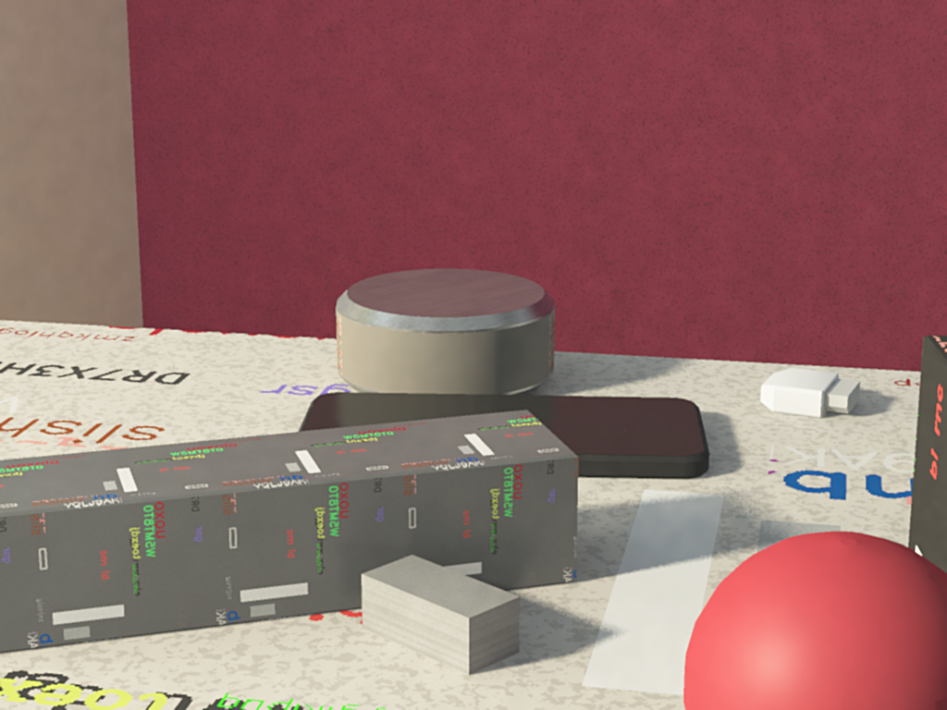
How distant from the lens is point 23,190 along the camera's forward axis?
3.461 m

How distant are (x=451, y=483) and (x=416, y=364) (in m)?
0.174

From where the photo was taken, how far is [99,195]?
3.648 meters

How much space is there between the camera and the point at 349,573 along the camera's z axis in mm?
511

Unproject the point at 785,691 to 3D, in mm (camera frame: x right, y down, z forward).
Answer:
(62, 67, 367)

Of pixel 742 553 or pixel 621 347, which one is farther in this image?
pixel 621 347

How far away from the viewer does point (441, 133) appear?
335.0 cm

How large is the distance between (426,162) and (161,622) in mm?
2913

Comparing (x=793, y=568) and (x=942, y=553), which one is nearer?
(x=793, y=568)

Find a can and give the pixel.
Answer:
(446, 333)

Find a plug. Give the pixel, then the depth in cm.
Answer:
[809,393], 67.7 cm

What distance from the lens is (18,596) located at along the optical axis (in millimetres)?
485

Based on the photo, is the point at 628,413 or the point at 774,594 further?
the point at 628,413

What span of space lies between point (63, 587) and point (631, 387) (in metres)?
0.288

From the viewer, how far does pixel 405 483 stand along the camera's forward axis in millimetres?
509

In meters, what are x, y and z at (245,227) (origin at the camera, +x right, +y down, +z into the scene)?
(-0.448, -0.250, 3.627)

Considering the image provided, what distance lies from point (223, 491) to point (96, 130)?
322.7 centimetres

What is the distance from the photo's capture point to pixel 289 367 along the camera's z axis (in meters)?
0.742

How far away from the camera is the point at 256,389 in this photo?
713 mm
